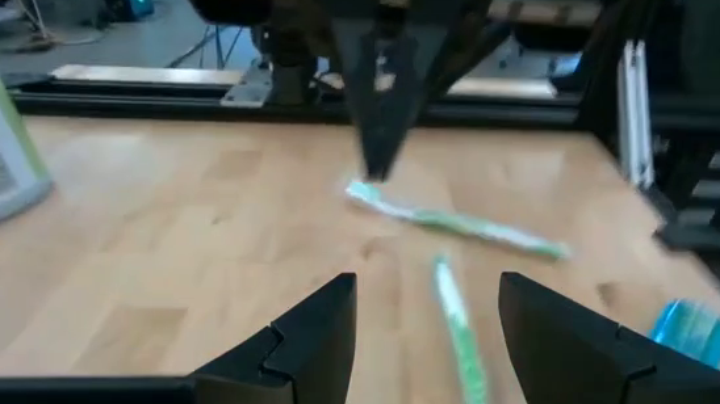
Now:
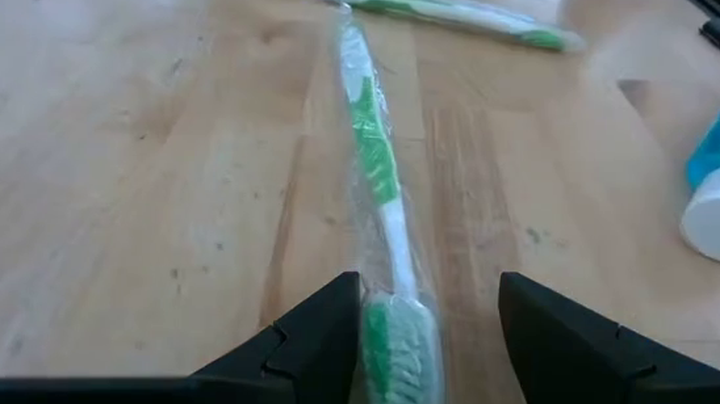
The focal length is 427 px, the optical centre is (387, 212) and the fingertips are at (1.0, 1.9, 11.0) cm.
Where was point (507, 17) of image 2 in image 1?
[519, 235]
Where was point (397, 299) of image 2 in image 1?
out of view
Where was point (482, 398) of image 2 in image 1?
out of view
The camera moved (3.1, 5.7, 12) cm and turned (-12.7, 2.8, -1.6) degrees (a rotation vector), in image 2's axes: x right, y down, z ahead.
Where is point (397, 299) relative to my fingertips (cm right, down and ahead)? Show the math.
Match in image 1: out of view, so can't triangulate
Depth by eye ≈ 9.7 cm
Right of the camera = (x − centre x) × depth ÷ focal length = (397 − 387) × 9.7 ÷ 427 = 0.2 cm
Down from the camera = (y − centre y) × depth ÷ focal length = (299 − 212) × 9.7 ÷ 427 = 2.0 cm
From the fingertips = (right, down, depth) − fingertips = (0.2, 2.0, 9.7) − (1.0, 1.9, 11.0) = (-0.8, 0.1, -1.3) cm
If I closed now, would that point be between the fingertips? yes
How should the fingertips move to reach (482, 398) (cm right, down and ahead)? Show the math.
Match in image 1: out of view, so can't triangulate
Depth by eye ≈ 9.4 cm
Right of the camera = (x − centre x) × depth ÷ focal length = (482 − 387) × 9.4 ÷ 427 = 2.1 cm
Down from the camera = (y − centre y) × depth ÷ focal length = (398 − 212) × 9.4 ÷ 427 = 4.1 cm
From the fingertips = (right, down, depth) − fingertips = (2.1, 4.1, 9.4) − (1.0, 1.9, 11.0) = (1.1, 2.2, -1.6) cm
If I closed now, would that point be between the fingertips? maybe
